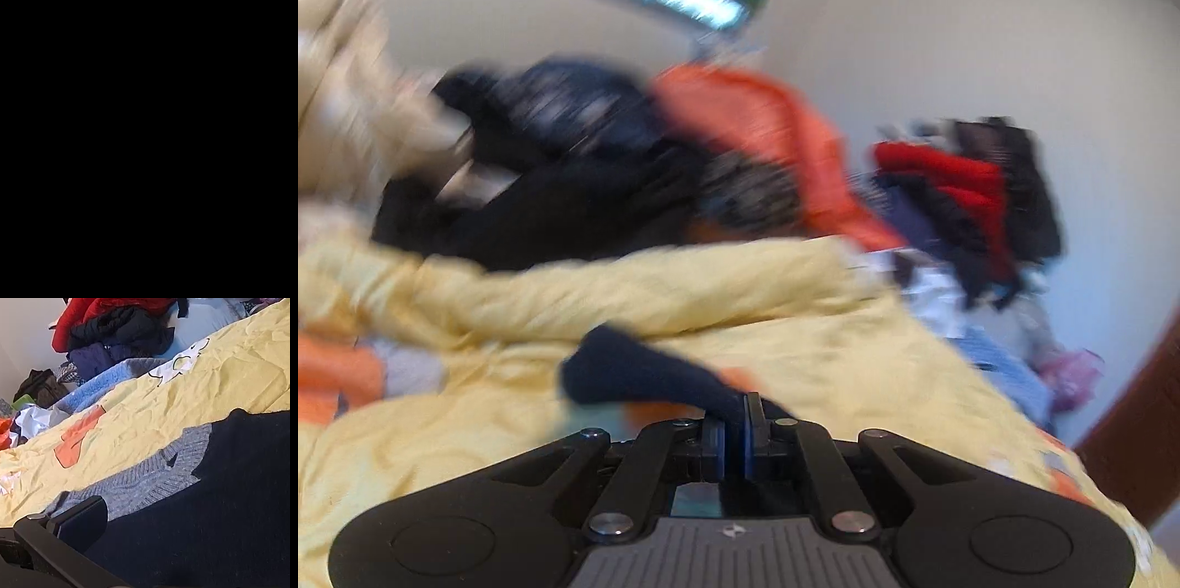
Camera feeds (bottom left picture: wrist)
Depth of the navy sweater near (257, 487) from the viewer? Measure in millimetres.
The camera is 172 millimetres from the navy sweater near (257, 487).

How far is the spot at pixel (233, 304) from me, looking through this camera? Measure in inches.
61.1 inches from the camera.

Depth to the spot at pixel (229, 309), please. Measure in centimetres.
153.3 centimetres or so.

